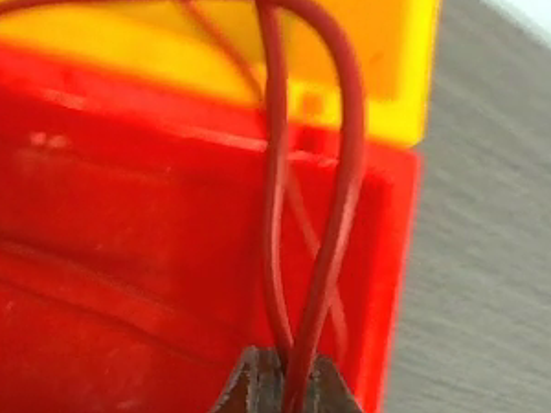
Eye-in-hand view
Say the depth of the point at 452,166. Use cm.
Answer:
29.8 cm.
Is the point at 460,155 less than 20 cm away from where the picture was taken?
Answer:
No.
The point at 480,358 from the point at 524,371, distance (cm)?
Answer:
2.7 cm.
